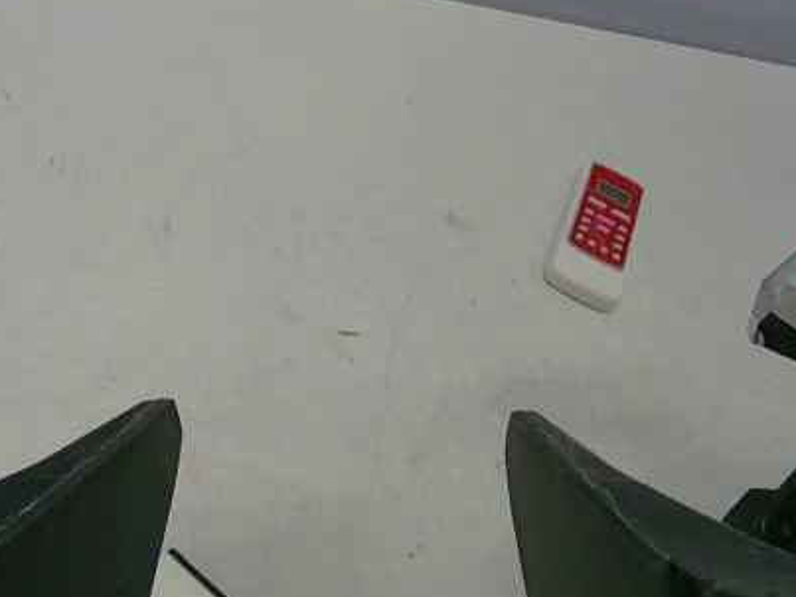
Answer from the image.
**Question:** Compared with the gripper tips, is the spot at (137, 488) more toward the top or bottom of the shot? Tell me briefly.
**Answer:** The spot at (137, 488) is nearer the bottom of the shot than the gripper tips.

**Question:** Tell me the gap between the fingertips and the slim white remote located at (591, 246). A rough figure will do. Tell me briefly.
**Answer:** 41 centimetres away.

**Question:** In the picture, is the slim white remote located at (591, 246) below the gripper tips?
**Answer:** No.

